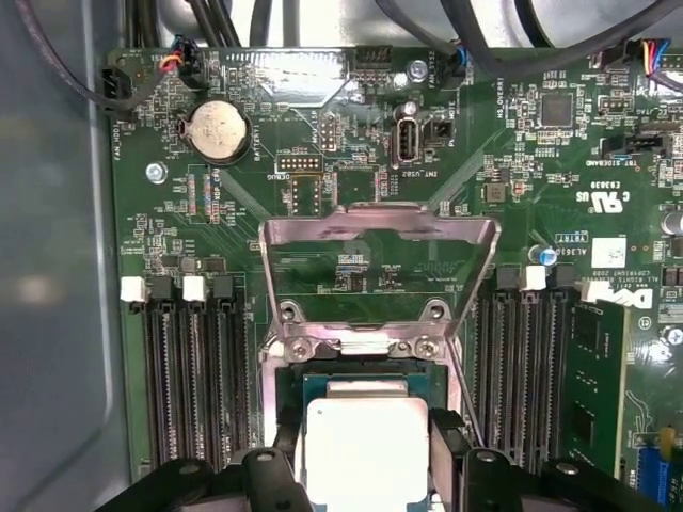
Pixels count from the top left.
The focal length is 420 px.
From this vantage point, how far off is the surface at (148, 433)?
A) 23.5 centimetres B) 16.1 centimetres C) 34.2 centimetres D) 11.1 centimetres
B
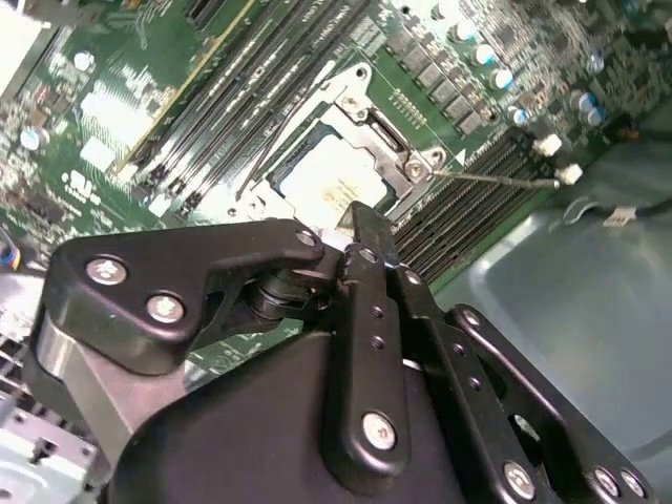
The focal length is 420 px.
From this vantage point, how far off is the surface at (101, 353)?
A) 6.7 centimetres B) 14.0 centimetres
A
